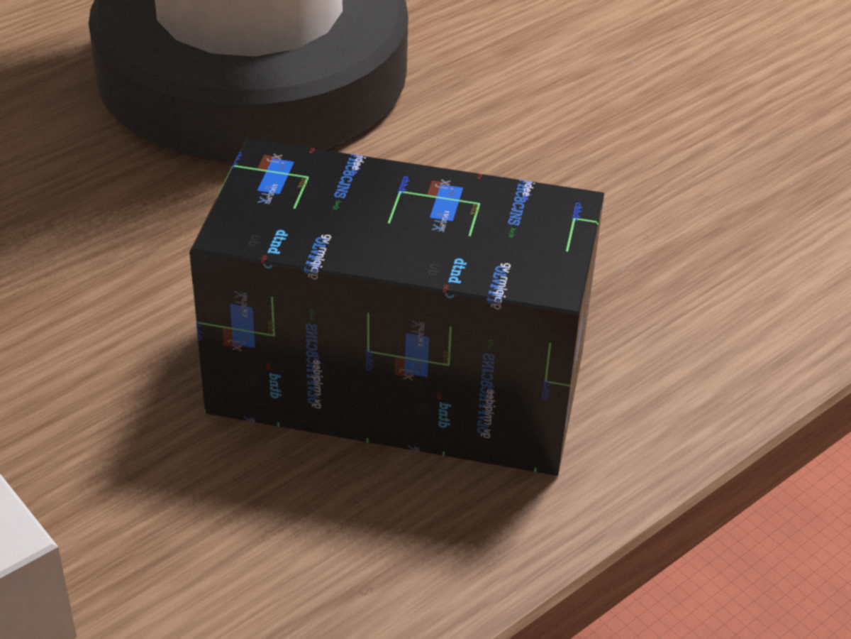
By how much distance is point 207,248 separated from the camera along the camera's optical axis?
1.544 ft

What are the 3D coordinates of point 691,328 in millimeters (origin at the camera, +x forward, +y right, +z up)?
(558, 96, -3)

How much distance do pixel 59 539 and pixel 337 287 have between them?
0.117 m

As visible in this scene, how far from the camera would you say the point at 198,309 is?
0.486 meters

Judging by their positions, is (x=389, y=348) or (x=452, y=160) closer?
(x=389, y=348)

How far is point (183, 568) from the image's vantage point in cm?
47.2

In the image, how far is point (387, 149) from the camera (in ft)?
2.072

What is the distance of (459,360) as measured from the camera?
0.477 meters

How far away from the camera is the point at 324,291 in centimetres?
47.0

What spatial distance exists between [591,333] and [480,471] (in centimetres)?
7.9

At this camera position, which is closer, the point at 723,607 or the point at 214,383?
the point at 214,383

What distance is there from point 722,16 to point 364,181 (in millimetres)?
284

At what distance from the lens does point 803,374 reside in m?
0.542

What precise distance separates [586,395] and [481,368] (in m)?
0.067

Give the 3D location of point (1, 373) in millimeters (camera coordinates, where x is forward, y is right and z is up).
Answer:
(531, -146, -18)

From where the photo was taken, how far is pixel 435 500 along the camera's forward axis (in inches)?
19.49

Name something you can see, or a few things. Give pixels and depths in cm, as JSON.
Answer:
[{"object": "box", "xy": [396, 303], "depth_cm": 46.7}]

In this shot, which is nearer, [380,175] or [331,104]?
[380,175]
